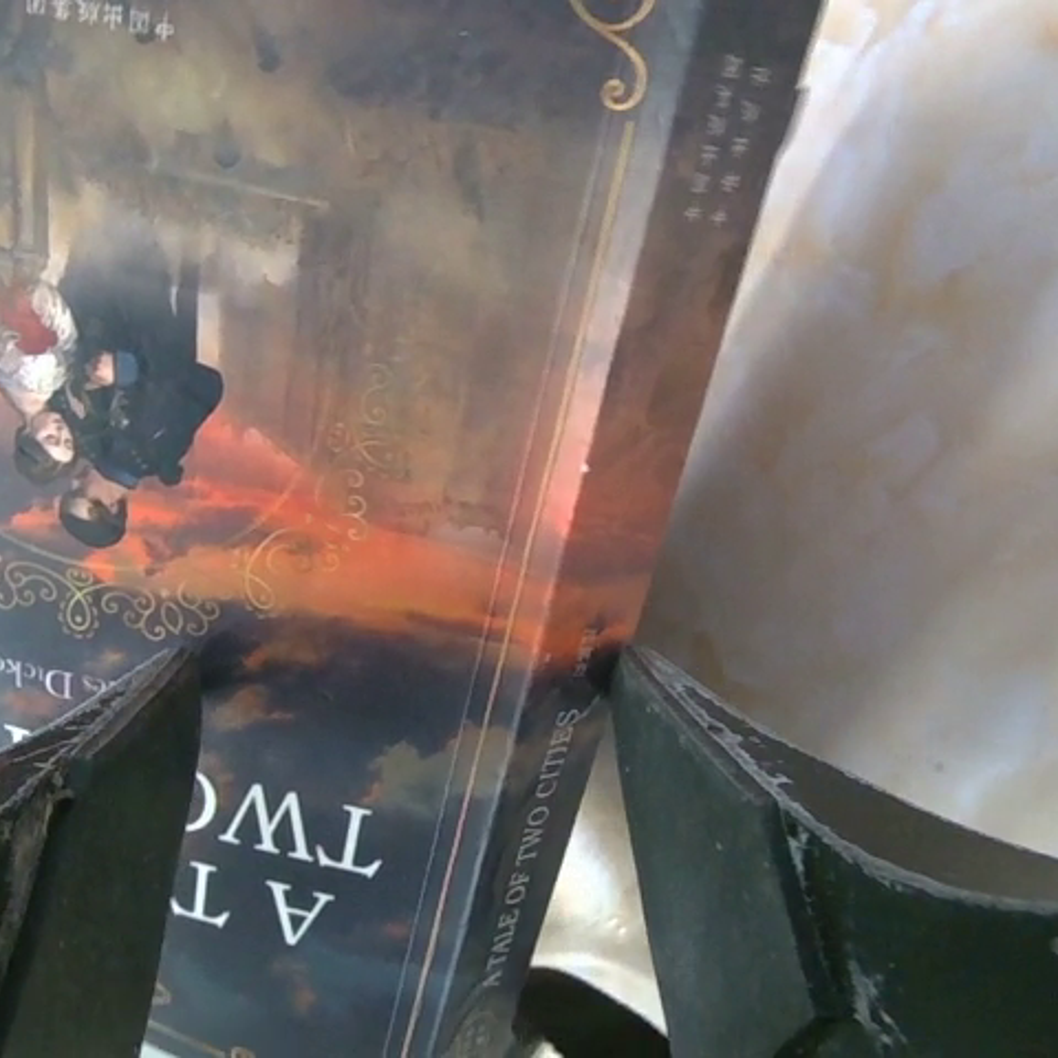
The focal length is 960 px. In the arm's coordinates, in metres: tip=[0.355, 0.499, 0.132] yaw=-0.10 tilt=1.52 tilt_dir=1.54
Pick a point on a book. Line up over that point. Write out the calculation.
Book: at (195, 303)
Where the gripper would land: (407, 666)
Gap right in the picture ≈ 0.027 m (as if seen from straight overhead; perspective puts the point's pixel left of the landing spot)
Gap up in the picture ≈ 0.029 m
Picture right, in the arm's axes = (cos(yaw), sin(yaw)) = (cos(-0.10), sin(-0.10)) = (0.995, -0.100)
Picture up, in the arm's axes = (-sin(yaw), cos(yaw)) = (0.100, 0.995)
Move = gap right × picture right + gap up × picture up = 0.027 × (0.995, -0.100) + 0.029 × (0.100, 0.995) = (0.030, 0.026) m
Target = tip + move = (0.355, 0.499) + (0.030, 0.026) = (0.385, 0.525) m
Distance to move = √(0.030² + 0.026²) = 0.040 m
Lined up before the move (within 0.02 m)? 0.040 ≥ 0.02, so no
